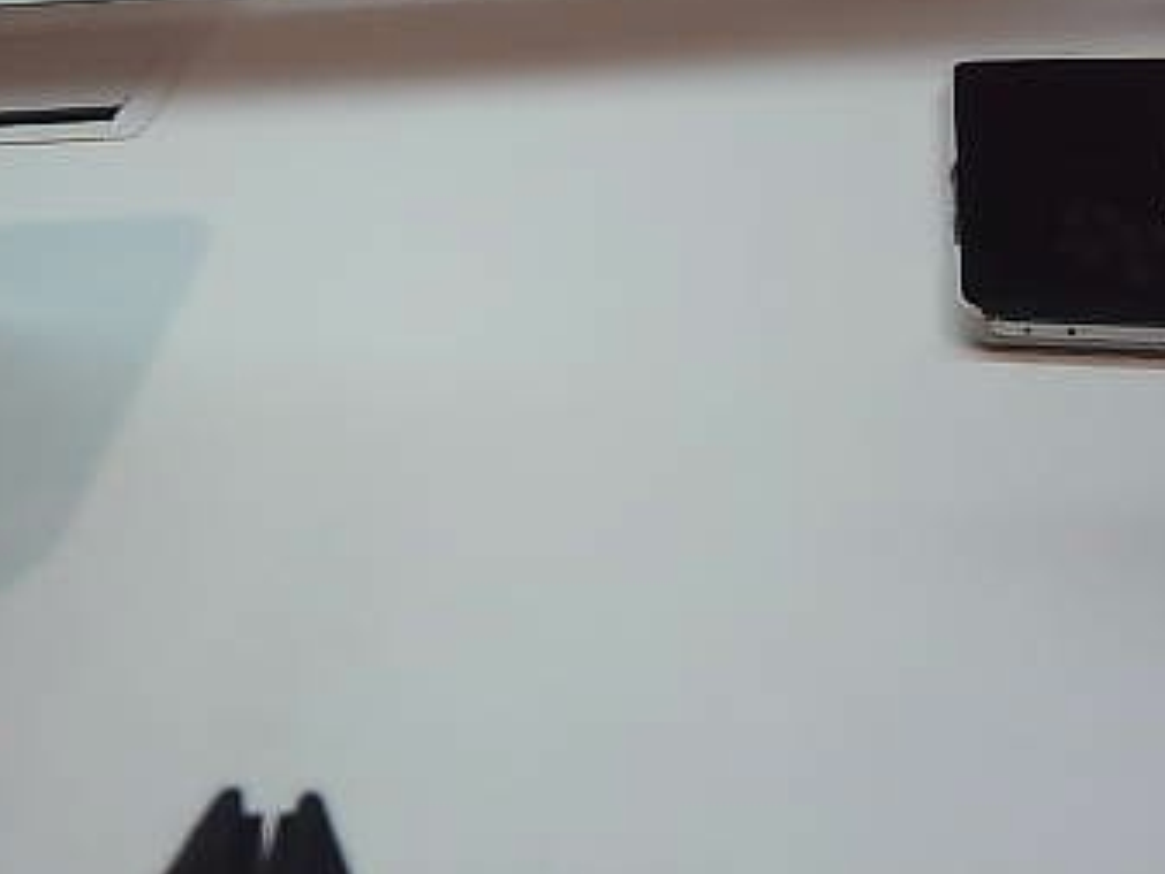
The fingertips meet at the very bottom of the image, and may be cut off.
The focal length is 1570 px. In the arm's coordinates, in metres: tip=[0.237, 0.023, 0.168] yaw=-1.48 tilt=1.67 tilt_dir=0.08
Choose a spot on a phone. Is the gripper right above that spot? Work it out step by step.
Phone: pixel (1107, 195)
Where the gripper would land: below the image
Offset right in the image: about 0.186 m
Offset up in the image: about 0.341 m
Image right, in the arm's axes = (cos(yaw), sin(yaw)) = (cos(-1.48), sin(-1.48)) = (0.091, -0.996)
Image up, in the arm's axes = (-sin(yaw), cos(yaw)) = (0.996, 0.091)
Move = offset right * image right + offset up * image up = 0.186 * (0.091, -0.996) + 0.341 * (0.996, 0.091) = (0.357, -0.154) m
Target = tip + move = (0.237, 0.023) + (0.357, -0.154) = (0.594, -0.131) m
Length of the move = sqrt(0.357^2 + (-0.154)^2) = 0.389 m
Lined up (within 0.02 m)? 0.389 >= 0.02, so no
